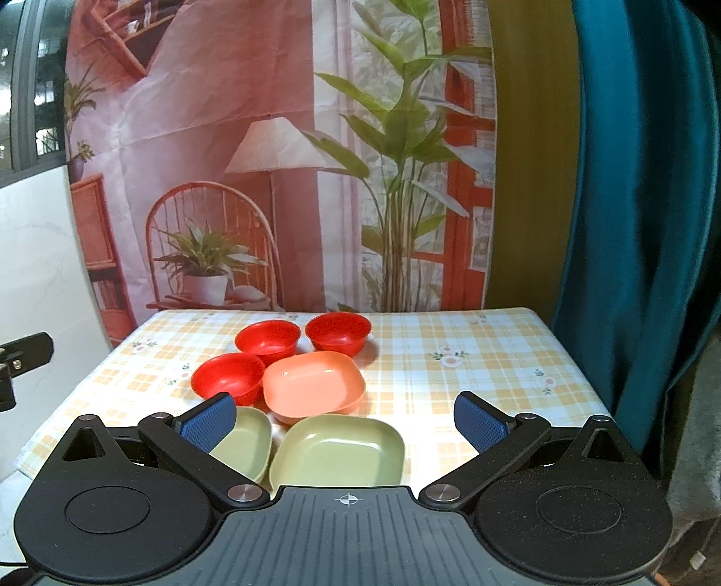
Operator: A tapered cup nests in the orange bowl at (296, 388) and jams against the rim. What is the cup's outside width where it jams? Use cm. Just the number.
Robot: 15
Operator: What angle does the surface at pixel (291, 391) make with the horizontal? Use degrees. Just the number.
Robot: 9
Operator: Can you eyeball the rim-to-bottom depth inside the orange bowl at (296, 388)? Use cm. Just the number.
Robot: 3
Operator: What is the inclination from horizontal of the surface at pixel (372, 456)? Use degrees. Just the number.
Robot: 7
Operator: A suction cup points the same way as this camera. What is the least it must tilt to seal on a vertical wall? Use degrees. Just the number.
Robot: 24
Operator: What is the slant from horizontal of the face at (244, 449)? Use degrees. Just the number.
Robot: 7
